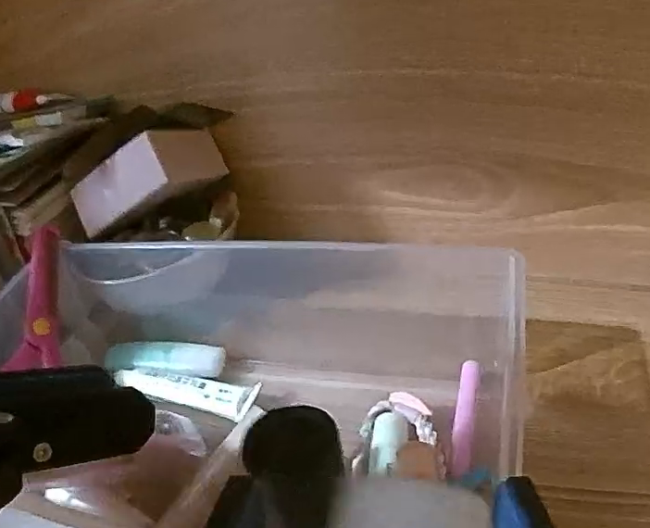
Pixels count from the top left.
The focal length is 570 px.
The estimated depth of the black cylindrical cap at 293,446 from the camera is 14 centimeters.
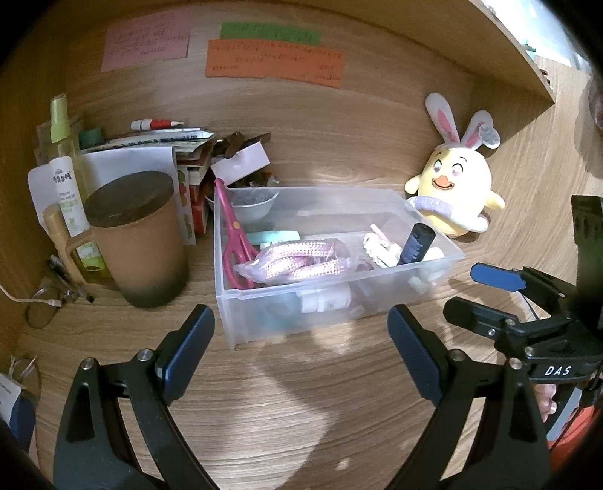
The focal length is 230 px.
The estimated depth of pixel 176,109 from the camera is 26 centimeters.
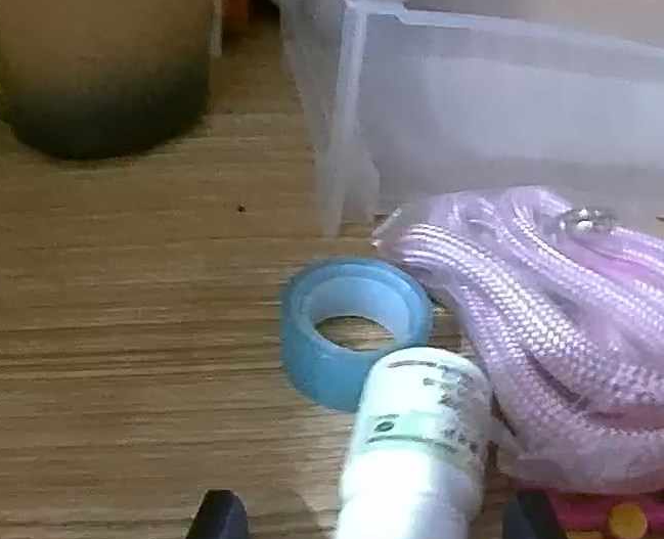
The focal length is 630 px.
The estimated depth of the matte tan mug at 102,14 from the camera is 19 centimeters.
